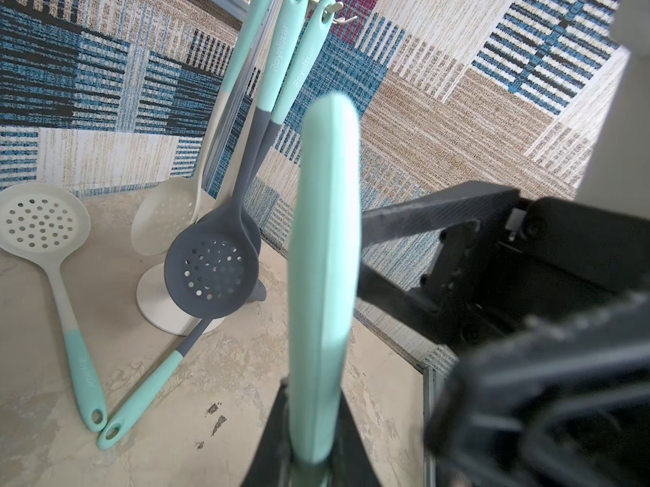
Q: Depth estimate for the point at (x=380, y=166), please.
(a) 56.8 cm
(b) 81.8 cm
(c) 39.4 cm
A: a
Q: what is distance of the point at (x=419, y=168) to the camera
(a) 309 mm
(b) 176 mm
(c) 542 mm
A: c
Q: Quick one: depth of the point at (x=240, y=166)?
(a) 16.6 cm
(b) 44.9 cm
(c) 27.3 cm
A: c
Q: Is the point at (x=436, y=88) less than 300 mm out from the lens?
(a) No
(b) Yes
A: a
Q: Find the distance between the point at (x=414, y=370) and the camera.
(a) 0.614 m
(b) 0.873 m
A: a
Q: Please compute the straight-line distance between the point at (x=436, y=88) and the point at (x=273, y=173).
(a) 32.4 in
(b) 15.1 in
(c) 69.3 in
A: b
